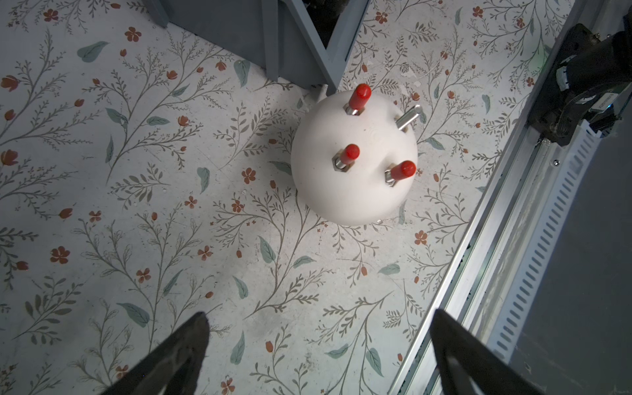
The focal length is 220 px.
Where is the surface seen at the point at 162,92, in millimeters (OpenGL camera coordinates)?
(-177, 113, -255)

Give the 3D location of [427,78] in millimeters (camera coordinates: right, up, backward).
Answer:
(158, 158, -316)

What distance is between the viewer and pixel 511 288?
0.992ft

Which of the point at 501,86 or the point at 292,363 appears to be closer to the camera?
the point at 292,363

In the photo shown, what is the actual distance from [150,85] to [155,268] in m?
0.194

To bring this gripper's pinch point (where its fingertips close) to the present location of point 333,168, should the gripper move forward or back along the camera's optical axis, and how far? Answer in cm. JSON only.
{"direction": "forward", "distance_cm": 7.3}

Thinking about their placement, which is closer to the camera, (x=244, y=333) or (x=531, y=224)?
(x=244, y=333)

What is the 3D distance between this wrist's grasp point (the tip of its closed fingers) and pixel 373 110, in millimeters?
140

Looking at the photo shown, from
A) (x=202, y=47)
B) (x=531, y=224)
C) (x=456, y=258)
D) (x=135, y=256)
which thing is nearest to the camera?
(x=135, y=256)

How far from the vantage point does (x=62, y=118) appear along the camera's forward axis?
236 millimetres

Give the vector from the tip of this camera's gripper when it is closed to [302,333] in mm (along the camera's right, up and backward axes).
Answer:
(-16, -95, -157)

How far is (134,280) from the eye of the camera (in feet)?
0.758

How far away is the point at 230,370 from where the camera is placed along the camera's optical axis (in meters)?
0.237

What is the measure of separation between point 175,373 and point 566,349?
0.478m

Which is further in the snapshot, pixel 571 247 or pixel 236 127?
pixel 571 247

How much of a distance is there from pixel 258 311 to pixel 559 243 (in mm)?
429

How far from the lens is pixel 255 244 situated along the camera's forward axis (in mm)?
255

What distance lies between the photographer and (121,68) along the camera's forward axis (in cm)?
25.0

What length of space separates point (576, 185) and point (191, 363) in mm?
518

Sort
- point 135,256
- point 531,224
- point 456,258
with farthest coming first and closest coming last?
point 531,224 → point 456,258 → point 135,256

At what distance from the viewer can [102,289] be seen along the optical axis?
225 millimetres

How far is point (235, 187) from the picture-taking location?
25.7cm

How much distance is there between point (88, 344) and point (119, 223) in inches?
4.43

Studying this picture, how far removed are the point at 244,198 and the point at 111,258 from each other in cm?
14.4

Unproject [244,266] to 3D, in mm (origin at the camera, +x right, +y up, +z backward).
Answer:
(-81, -74, -250)

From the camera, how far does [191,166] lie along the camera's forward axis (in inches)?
9.92

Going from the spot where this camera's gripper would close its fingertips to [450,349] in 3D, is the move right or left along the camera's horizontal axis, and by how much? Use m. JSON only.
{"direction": "right", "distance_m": 0.048}
